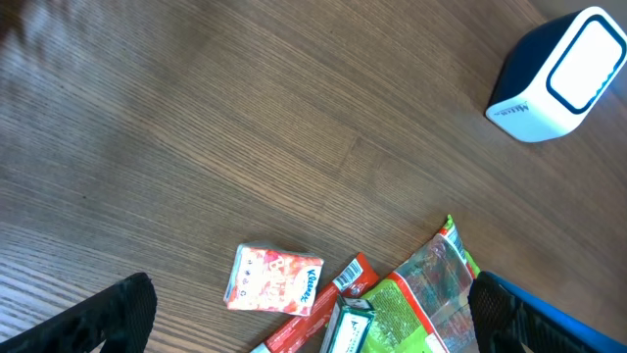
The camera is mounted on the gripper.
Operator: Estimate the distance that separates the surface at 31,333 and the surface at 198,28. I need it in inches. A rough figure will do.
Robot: 10 in
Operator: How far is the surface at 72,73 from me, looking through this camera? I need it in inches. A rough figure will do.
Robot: 9 in
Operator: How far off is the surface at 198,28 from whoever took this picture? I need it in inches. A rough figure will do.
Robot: 11 in
